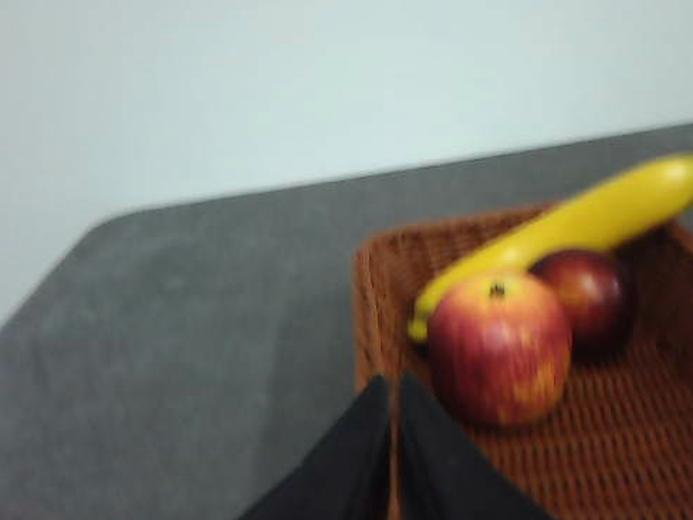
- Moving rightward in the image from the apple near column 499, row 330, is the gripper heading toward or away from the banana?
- toward
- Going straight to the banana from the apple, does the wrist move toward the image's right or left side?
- right
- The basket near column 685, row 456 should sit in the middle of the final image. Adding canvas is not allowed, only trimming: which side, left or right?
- left
